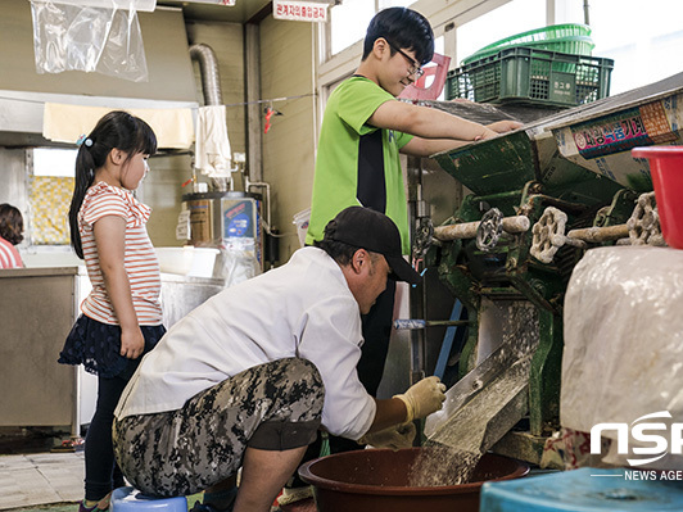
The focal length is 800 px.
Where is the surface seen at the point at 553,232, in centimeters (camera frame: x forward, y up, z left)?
(224, 6, -59)

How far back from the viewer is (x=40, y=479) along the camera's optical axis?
3600 millimetres

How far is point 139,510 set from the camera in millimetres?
1979

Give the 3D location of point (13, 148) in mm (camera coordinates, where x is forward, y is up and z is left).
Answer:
(7483, 1011, 3075)

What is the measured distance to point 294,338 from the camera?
2114mm

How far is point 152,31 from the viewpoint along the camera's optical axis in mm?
7699

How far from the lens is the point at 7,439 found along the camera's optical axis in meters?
4.72

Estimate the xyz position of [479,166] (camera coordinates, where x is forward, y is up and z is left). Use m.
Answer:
(2.81, 0.31, -0.48)

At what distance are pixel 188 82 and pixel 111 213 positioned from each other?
5.10m

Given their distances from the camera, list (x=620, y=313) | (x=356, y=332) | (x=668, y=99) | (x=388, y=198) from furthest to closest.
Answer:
(x=388, y=198) → (x=356, y=332) → (x=668, y=99) → (x=620, y=313)

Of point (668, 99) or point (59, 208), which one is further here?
point (59, 208)

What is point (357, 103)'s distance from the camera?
2.66 meters

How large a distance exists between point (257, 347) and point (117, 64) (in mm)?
3305

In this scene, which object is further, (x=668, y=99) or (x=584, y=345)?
(x=668, y=99)

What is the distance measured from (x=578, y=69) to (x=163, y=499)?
7.50ft

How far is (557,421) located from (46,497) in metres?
2.05

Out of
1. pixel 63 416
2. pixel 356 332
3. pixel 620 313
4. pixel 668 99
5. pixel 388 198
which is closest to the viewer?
pixel 620 313

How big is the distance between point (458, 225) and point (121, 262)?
1126 mm

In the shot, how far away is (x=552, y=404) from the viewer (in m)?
2.45

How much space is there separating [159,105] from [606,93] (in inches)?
187

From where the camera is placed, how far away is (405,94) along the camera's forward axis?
11.5ft

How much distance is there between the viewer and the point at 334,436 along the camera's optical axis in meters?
2.86

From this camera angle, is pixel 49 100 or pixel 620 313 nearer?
pixel 620 313
